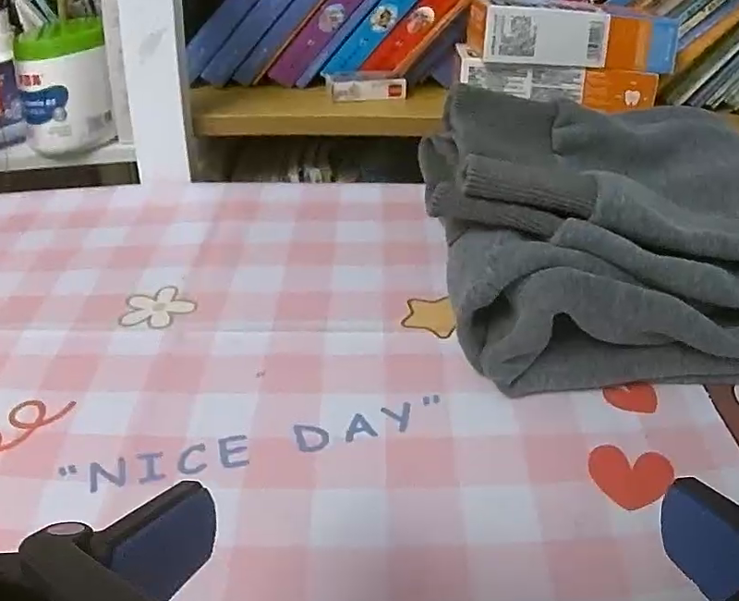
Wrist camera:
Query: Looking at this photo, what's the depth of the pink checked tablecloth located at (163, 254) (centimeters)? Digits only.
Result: 38.9
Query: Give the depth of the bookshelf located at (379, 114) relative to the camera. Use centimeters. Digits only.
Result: 47.3
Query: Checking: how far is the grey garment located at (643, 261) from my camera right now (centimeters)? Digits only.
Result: 25.9
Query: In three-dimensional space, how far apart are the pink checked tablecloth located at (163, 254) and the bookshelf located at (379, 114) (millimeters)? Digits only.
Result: 183
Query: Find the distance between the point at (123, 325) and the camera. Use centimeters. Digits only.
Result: 33.0
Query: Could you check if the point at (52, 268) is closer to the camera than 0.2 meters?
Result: no
